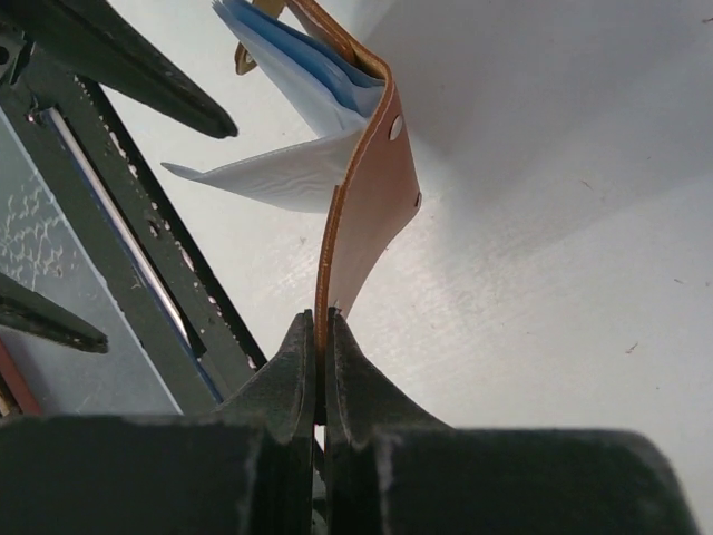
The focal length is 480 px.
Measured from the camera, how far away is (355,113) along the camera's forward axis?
0.125 m

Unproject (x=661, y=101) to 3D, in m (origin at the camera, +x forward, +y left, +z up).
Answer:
(0.171, -0.104, 0.057)

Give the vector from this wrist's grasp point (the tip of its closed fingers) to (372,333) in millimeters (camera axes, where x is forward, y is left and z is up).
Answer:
(124, -20, -20)

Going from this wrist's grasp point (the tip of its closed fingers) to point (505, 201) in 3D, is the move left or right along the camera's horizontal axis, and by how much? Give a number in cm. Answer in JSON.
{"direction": "right", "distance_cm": 7.4}

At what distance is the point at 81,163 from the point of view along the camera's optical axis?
37.3 cm

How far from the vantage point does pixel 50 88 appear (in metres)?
0.362

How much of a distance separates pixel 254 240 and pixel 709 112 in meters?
0.228

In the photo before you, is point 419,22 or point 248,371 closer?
point 419,22

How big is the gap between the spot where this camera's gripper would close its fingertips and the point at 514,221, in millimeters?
106

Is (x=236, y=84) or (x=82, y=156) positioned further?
(x=82, y=156)

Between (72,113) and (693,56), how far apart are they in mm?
387

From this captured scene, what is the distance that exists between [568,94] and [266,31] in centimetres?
11.8

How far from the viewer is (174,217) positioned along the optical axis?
33.7 cm

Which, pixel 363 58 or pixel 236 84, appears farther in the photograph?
pixel 236 84

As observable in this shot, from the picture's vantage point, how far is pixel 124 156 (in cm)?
34.1

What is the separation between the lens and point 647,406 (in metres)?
0.207

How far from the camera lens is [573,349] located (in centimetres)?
21.6

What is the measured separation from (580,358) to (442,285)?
0.223 feet

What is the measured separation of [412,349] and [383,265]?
0.049 metres

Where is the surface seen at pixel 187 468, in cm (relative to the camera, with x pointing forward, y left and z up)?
(3.0, 1.1, -1.3)

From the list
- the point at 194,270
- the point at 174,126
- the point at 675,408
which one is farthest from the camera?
the point at 194,270

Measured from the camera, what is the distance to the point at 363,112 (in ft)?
0.412

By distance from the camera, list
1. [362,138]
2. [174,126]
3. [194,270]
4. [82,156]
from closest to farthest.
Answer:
[362,138], [174,126], [194,270], [82,156]

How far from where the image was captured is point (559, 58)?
18.2 centimetres

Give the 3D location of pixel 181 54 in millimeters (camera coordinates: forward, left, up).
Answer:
(280, 105, 128)

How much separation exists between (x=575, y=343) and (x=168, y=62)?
192 millimetres

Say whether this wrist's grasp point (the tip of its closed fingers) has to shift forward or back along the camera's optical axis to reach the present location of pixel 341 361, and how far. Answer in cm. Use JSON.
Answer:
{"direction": "back", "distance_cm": 4.8}
